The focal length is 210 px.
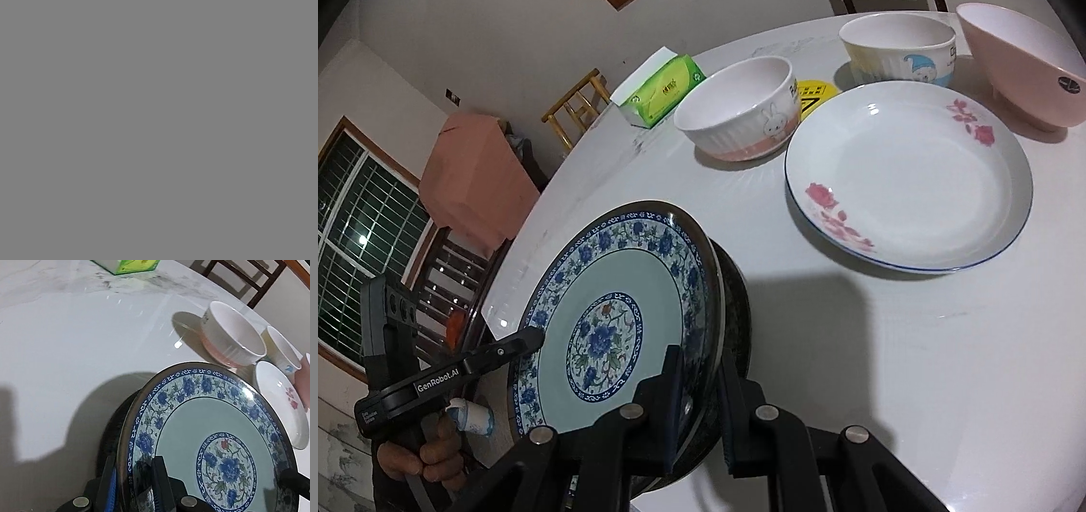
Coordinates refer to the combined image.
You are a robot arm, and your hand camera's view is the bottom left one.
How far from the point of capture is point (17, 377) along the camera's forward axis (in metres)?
0.166

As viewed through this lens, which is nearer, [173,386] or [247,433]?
[173,386]

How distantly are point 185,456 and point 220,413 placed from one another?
0.059m

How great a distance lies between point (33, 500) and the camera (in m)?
0.118

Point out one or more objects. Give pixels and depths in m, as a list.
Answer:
- blue-flowered plate (207, 450): 0.158 m
- white marble table (3, 343): 0.177 m

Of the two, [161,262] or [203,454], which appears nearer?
[203,454]

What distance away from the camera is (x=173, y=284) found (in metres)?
0.431

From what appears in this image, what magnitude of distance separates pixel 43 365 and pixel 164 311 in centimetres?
22.3

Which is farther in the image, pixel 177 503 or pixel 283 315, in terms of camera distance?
pixel 283 315

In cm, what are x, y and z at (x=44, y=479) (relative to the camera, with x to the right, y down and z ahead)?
(-8.5, 7.1, 13.1)

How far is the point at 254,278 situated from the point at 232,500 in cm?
126.9

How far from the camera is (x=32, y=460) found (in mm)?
134

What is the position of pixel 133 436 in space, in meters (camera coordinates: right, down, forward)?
(-0.013, 0.030, 0.119)

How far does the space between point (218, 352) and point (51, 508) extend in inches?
10.72

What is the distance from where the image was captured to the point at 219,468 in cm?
15.4

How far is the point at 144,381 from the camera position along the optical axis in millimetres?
229

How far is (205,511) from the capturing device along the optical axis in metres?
0.067

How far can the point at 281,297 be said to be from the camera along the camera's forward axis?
1050 mm
